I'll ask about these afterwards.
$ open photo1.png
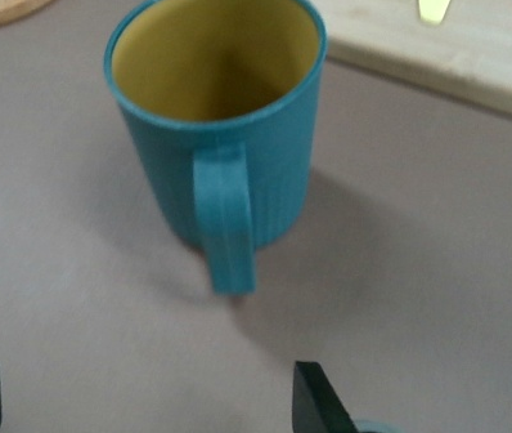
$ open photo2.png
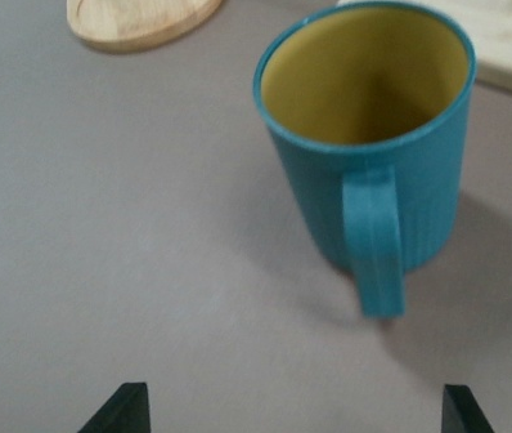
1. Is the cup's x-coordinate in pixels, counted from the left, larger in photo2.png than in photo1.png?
Yes.
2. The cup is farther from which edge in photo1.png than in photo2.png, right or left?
Right.
